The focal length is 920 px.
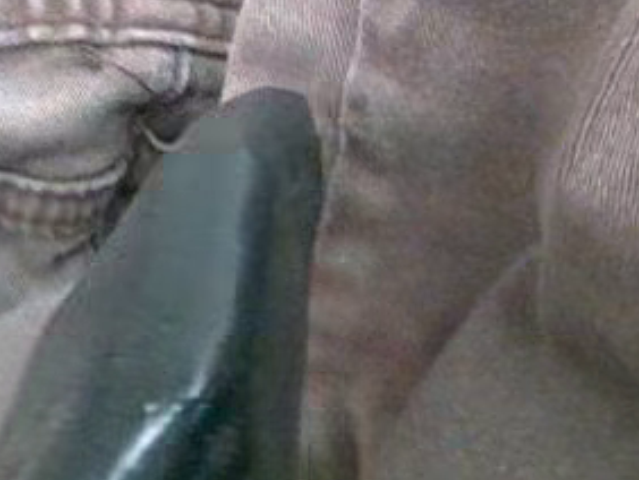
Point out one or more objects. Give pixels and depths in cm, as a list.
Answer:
- brown cloth [563, 64]: 8.9 cm

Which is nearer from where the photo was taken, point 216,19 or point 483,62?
point 483,62

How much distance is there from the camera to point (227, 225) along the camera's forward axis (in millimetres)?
72

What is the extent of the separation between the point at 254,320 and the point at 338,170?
0.154 ft

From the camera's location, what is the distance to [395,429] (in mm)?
101

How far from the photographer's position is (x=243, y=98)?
0.102 meters

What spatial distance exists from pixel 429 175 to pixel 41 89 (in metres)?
0.063

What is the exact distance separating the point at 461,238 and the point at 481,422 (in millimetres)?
22

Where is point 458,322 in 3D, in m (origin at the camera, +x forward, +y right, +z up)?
(0.103, 0.015, -0.009)

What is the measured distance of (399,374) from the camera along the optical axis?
0.359 ft

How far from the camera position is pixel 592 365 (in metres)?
0.083

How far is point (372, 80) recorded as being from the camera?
106 millimetres

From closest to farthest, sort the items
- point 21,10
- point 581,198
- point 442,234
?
1. point 581,198
2. point 442,234
3. point 21,10

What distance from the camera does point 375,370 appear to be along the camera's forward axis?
111 millimetres

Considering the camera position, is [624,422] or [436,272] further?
[436,272]

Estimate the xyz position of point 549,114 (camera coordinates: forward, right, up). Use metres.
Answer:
(0.091, 0.023, 0.013)

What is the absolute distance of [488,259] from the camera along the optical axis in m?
0.099

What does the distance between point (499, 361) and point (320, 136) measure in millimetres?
35
